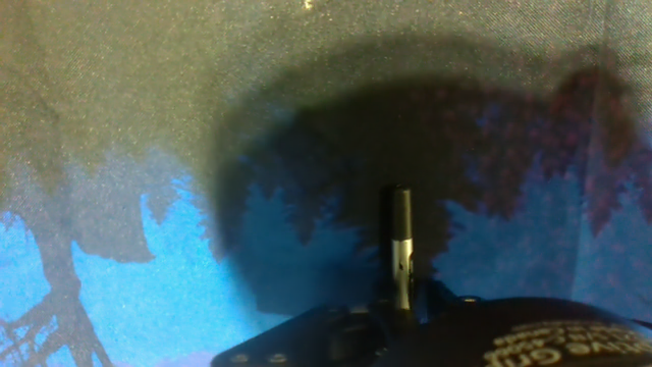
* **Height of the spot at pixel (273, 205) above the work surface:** 0.0 cm.
